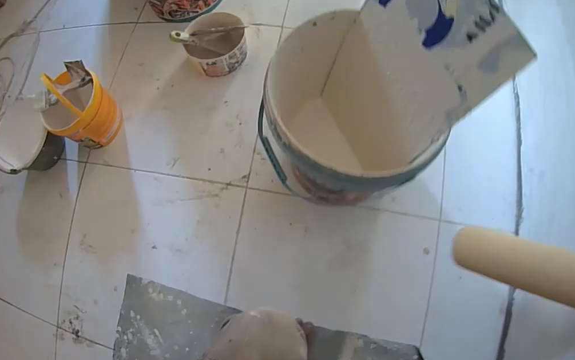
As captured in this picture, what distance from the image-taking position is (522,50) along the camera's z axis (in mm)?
344

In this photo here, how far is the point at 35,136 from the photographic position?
2.602ft

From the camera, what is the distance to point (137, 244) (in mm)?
873

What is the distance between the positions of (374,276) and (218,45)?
2.499 ft

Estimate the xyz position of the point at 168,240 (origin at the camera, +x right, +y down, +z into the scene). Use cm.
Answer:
(-31.2, 15.5, 87.6)

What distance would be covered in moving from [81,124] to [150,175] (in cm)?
24.0

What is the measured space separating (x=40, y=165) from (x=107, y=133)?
0.930 ft

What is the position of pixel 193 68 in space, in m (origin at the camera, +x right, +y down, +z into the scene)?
(-0.274, -0.331, 0.976)

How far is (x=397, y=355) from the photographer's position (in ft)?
2.54

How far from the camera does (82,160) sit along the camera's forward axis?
945mm

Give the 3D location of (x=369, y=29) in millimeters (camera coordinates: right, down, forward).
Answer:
(143, -266, 571)

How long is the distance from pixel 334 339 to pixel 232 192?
0.45 metres

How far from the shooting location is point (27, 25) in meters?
1.15

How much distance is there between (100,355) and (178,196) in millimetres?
516

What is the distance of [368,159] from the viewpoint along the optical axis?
2.518 feet

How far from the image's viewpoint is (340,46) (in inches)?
26.24

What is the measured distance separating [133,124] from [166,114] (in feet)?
0.35

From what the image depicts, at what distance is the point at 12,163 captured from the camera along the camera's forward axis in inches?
31.09
